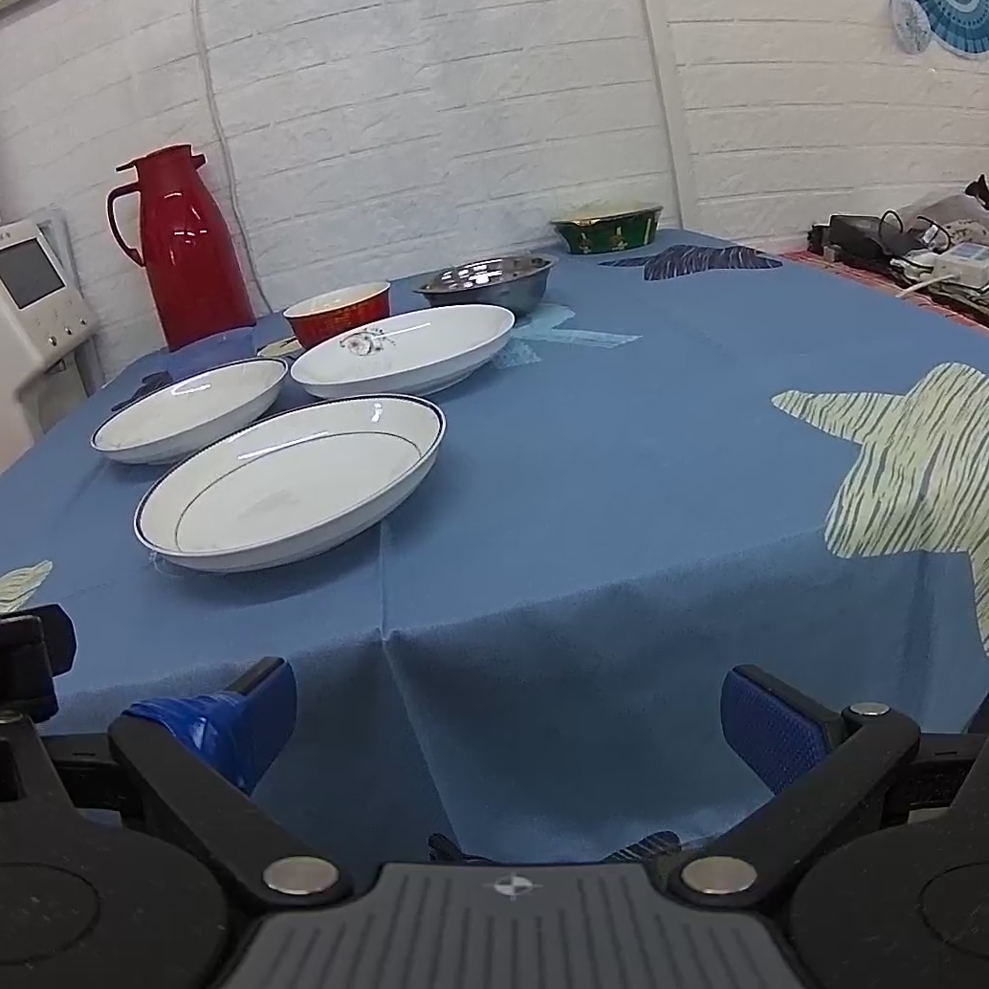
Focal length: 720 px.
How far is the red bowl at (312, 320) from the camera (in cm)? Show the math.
Real size ≈ 9.6 cm
Opposite edges: (292, 330), (388, 292)
Size in the image = sqrt((388 - 292)^2 + (330 - 292)^2) = 103 px
Distance = focal length * real size / size in the image = 720 * 9.6 / 103 = 67.1 cm
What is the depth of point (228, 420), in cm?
48.6
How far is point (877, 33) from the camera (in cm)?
96.3
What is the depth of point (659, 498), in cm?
32.6
